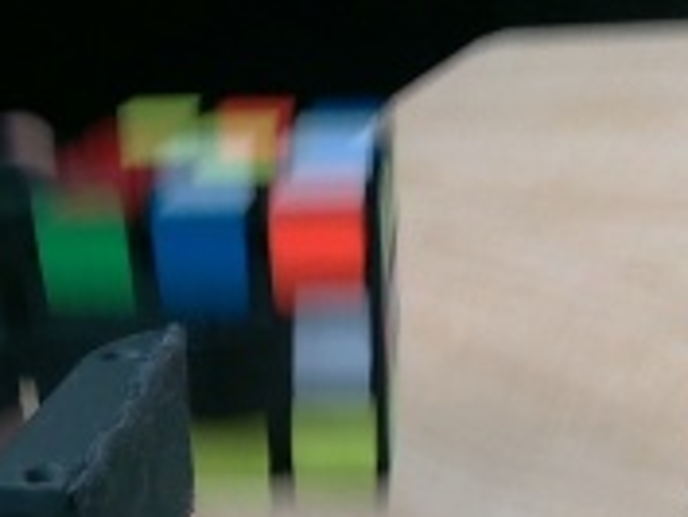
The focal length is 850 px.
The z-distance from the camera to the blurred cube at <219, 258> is 13.5 centimetres.
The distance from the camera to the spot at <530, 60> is 59.6 centimetres.
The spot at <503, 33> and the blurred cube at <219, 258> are 142.6 centimetres apart.
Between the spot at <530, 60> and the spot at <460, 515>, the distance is 41.0 centimetres.
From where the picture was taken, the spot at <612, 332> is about 31.2 centimetres away.
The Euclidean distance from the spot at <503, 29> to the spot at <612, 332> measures 124.0 centimetres.
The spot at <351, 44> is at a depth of 133.1 centimetres.
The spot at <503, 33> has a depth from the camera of 147.7 centimetres.
